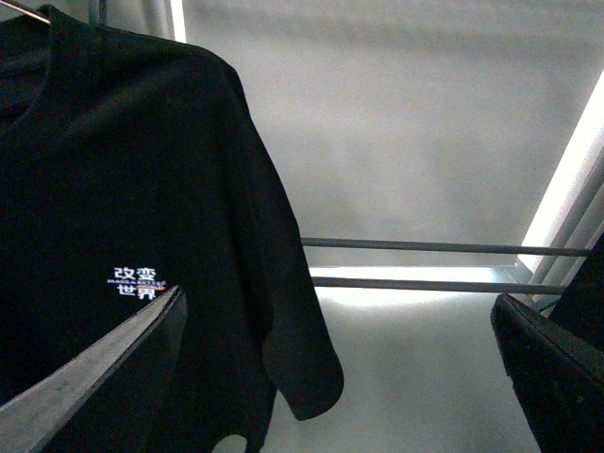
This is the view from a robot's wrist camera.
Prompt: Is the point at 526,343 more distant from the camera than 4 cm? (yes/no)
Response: yes

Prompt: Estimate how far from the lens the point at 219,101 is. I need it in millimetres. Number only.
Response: 258

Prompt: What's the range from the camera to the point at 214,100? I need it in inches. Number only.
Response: 10.1

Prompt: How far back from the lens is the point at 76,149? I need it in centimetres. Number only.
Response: 26.2

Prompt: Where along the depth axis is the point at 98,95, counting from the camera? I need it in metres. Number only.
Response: 0.245

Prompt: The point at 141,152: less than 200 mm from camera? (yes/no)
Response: no

